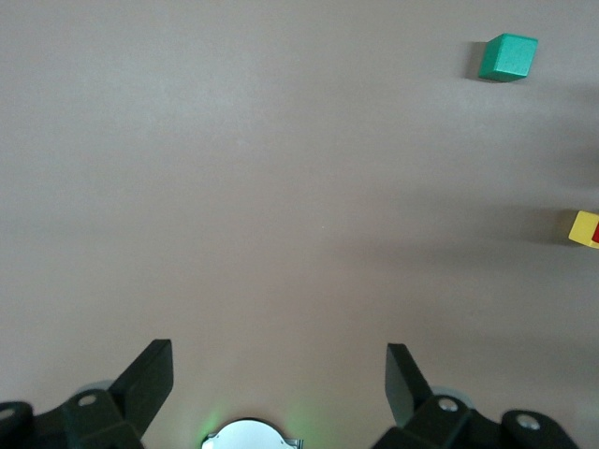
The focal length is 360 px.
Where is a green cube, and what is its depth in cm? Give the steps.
Location: (508, 56)
Edge pixels: (485, 54), (531, 62)
Size in pixels = √((531 − 485)² + (62 − 54)²) = 47 px
True size ≈ 6.1 cm
Distance from the camera = focal length × true size ÷ size in pixels = 360 × 6.1 ÷ 47 = 46.7 cm
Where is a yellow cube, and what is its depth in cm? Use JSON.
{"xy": [585, 228], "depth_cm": 57.4}
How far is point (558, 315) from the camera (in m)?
0.63
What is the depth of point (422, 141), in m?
0.57
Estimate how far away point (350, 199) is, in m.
0.60
